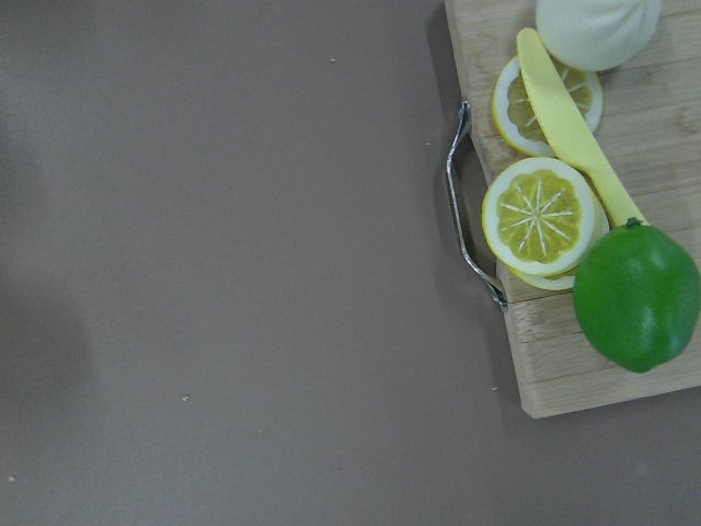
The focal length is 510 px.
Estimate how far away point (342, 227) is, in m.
0.281
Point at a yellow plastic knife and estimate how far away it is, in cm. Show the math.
Location: (567, 134)
Opposite edges: (550, 145), (586, 124)
Size in the image = √((586 − 550)² + (145 − 124)²) = 42 px
Actual size ≈ 2.1 cm
Distance from the camera = focal length × actual size / size in the image = 510 × 2.1 / 42 = 25.5 cm
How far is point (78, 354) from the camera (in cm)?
27.8
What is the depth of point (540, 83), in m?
0.259
